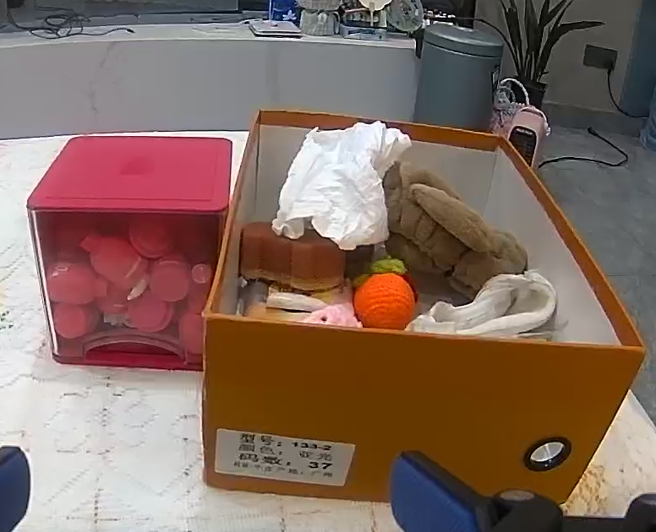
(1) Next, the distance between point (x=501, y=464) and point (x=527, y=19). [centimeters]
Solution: Going straight from point (x=501, y=464) to point (x=527, y=19) covers 201 cm.
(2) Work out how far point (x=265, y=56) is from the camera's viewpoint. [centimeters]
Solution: Point (x=265, y=56) appears at a camera distance of 178 cm.
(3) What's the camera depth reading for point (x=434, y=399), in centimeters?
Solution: From the viewpoint of this photo, point (x=434, y=399) is 28 cm away.
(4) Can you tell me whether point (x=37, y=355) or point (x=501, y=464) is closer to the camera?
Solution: For point (x=37, y=355) versus point (x=501, y=464), closer to the camera is point (x=501, y=464).
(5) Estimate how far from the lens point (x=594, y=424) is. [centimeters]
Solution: Point (x=594, y=424) appears at a camera distance of 29 cm.
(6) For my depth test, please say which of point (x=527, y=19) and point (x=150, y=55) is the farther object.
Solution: Of point (x=527, y=19) and point (x=150, y=55), the one sitting further away is point (x=527, y=19).
